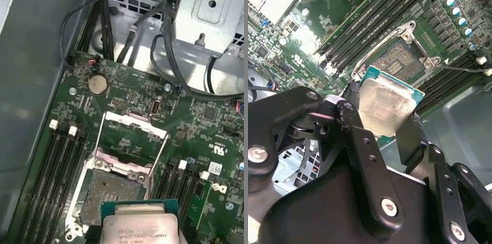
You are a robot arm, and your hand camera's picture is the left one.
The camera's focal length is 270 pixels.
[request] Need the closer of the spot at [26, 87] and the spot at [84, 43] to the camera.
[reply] The spot at [26, 87].
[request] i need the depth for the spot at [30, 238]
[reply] 28.0 cm.
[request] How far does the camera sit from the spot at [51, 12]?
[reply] 22.1 cm.
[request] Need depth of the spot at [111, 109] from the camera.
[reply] 29.2 cm.
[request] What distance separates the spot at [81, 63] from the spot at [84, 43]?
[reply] 3.0 cm.
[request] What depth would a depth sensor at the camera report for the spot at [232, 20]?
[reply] 21.4 cm.
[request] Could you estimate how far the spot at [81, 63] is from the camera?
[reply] 29.7 cm.
